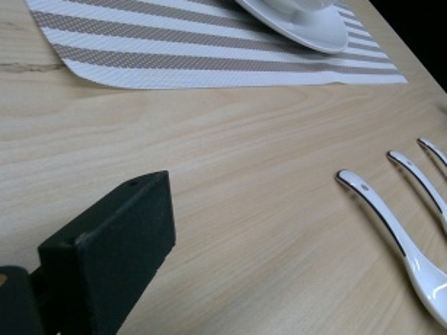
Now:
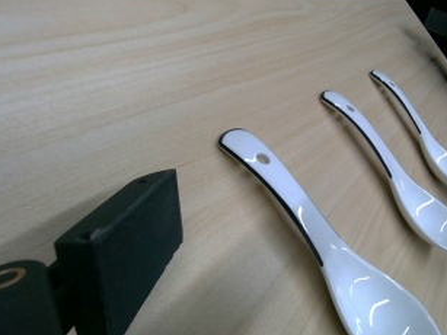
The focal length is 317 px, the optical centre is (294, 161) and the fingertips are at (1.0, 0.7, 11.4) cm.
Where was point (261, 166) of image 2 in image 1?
[364, 191]
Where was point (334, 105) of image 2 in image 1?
[397, 160]
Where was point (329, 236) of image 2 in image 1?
[407, 239]
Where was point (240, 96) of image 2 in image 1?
[343, 150]
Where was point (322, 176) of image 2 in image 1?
[396, 205]
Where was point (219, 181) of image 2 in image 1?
[339, 199]
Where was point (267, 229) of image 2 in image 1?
[367, 231]
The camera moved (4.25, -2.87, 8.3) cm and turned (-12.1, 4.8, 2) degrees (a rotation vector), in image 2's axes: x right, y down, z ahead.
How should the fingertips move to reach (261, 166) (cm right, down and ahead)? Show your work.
Same point in image 1: (364, 191)
Lens distortion: small
Without the rotation = (364, 191) rotated by (12.1, -4.8, -2) degrees = (336, 122)
Parallax in x = 336 - 261 = 75 px
Pixels from centre = 336 - 294 = 42 px
Depth = (focal length * move right - pixels from centre * move ahead) / parallax = (317 * 4.25 - 42 * 8.3) / 75 = (1347.25 - 348.6) / 75 = 998.65 / 75 = 13.3 cm
Right of the camera = (x - centre x) * depth / focal length = (261 - 294) * 13.3 / 317 = -1.4 cm
Down from the camera = (y - centre y) * depth / focal length = (166 - 161) * 13.3 / 317 = 0.2 cm
Offset = (right, down, depth) - fingertips = (-1.4, 0.2, 13.3) - (1.0, 0.7, 11.4) = (-2.4, -0.5, 1.9) cm
Between the fingers? no
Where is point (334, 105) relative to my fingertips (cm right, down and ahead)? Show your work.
Same point in image 1: (397, 160)
Lens distortion: small
Without the rotation = (397, 160) rotated by (12.1, -4.8, -2) degrees = (369, 90)
Parallax in x = 369 - 334 = 35 px
Pixels from centre = 369 - 294 = 75 px
Depth = (focal length * move right - pixels from centre * move ahead) / parallax = (317 * 4.25 - 75 * 8.3) / 35 = (1347.25 - 622.5) / 35 = 724.75 / 35 = 20.7 cm
Right of the camera = (x - centre x) * depth / focal length = (334 - 294) * 20.7 / 317 = 2.6 cm
Down from the camera = (y - centre y) * depth / focal length = (105 - 161) * 20.7 / 317 = -3.7 cm
Offset = (right, down, depth) - fingertips = (2.6, -3.7, 20.7) - (1.0, 0.7, 11.4) = (1.6, -4.4, 9.3) cm
Between the fingers? no
